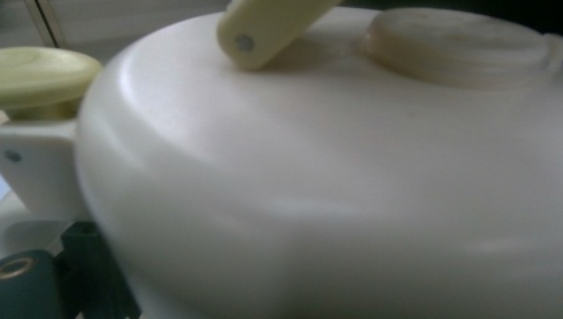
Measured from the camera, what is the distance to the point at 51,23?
101.2 cm

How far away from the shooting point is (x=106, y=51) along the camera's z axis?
3.807ft

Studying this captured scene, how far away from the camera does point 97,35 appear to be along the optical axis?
1.11 m

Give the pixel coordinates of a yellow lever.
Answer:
(266, 30)

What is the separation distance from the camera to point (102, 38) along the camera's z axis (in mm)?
1129

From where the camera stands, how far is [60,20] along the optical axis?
1.03 metres

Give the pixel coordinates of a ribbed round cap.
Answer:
(460, 42)
